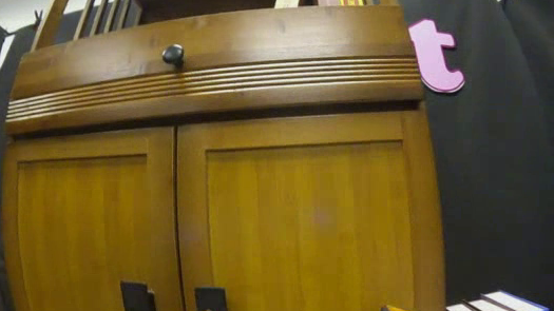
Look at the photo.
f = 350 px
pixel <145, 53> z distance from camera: 408mm.
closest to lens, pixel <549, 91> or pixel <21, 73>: Pixel <21, 73>.
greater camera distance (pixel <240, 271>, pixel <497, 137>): Pixel <497, 137>.
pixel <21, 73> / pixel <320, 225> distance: 516mm.
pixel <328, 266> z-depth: 339mm.
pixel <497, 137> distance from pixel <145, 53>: 964mm.
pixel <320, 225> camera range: 350mm.
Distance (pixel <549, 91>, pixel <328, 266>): 1086mm.
